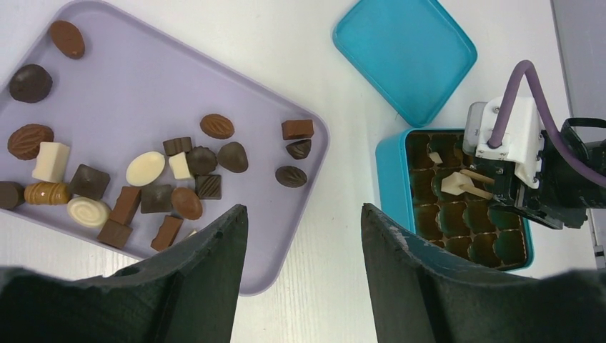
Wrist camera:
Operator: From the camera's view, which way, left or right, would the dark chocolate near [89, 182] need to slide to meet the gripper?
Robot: right
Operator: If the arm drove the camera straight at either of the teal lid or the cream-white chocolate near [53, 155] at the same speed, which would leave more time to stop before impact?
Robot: the teal lid
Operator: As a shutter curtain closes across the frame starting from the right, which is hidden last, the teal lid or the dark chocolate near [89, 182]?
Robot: the dark chocolate
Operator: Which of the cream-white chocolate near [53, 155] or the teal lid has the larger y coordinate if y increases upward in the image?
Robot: the teal lid
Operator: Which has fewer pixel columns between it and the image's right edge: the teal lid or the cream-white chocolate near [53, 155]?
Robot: the teal lid
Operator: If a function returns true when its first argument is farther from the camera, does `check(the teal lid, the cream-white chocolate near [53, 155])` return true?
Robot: yes
